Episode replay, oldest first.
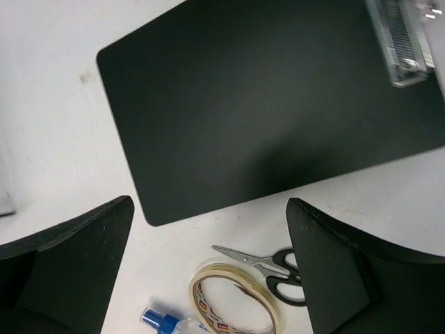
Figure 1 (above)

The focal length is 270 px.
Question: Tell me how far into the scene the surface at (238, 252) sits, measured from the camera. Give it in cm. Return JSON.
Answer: {"value_cm": 29.2}

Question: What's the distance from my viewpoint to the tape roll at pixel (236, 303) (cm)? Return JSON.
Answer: {"value_cm": 29.7}

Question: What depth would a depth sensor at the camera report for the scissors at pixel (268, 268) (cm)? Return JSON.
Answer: {"value_cm": 28.6}

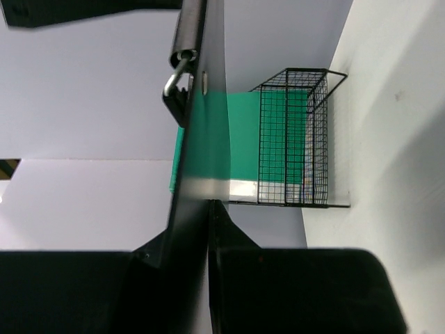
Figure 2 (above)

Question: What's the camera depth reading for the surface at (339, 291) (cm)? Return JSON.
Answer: {"value_cm": 3.1}

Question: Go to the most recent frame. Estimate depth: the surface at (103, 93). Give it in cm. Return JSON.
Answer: {"value_cm": 71.7}

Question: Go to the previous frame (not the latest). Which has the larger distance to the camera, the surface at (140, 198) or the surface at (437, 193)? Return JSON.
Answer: {"value": "surface at (140, 198)"}

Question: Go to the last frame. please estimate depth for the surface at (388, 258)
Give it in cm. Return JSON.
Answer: {"value_cm": 35.4}

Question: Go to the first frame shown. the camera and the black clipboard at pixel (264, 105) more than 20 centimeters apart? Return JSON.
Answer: {"value": true}

